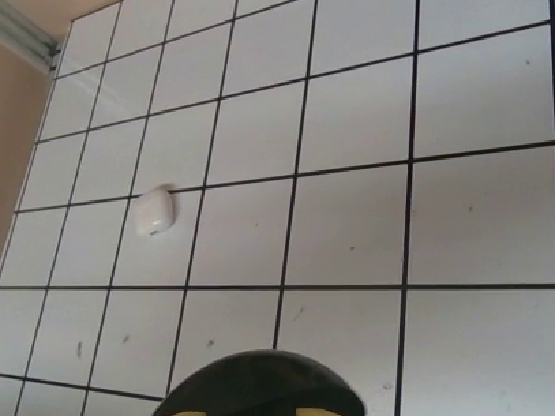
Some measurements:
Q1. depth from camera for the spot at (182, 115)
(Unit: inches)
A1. Its depth is about 23 inches.

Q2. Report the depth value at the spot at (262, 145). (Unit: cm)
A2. I'd estimate 51 centimeters.

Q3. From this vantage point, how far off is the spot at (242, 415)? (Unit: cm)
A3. It's 10 centimeters away.

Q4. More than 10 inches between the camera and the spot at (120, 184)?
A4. yes

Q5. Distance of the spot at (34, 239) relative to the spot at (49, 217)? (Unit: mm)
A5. It comes to 32 millimeters.

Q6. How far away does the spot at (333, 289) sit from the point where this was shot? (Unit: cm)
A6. It's roughly 41 centimeters from the lens.

